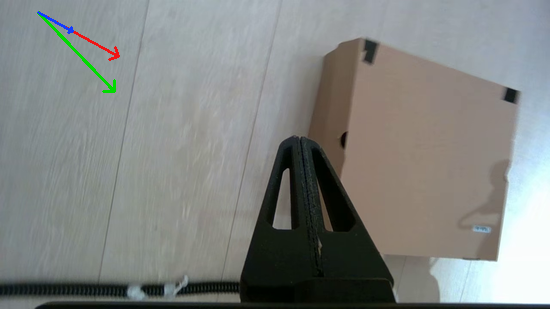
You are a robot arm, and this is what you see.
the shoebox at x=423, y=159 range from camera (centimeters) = 42.4
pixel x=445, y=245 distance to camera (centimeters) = 44.1
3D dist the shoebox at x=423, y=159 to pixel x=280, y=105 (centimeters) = 24.7
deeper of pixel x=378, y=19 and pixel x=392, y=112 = pixel x=378, y=19
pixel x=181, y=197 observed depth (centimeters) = 46.9
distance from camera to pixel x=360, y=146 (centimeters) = 39.1
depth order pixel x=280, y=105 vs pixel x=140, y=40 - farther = pixel x=280, y=105
